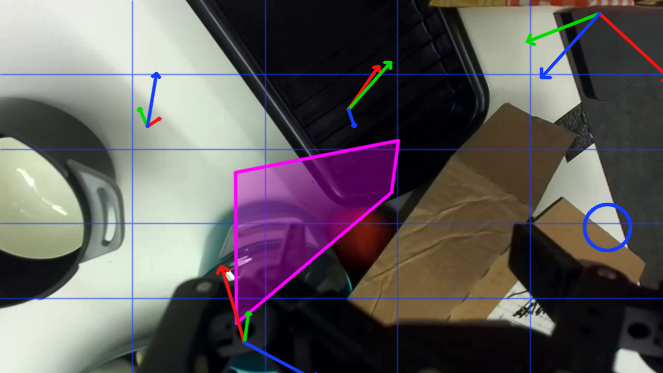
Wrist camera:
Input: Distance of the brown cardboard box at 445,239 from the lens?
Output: Approximately 24.4cm.
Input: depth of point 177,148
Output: Approximately 28.4cm.
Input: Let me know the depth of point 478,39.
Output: Approximately 30.4cm.
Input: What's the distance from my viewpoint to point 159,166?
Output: Approximately 28.6cm.
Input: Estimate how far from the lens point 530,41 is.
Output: Approximately 31.4cm.
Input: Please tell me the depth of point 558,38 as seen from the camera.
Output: Approximately 31.9cm.
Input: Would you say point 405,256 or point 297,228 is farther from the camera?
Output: Point 405,256.
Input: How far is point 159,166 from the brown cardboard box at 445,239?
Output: Approximately 21.3cm.
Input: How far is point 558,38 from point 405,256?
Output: Approximately 23.1cm.
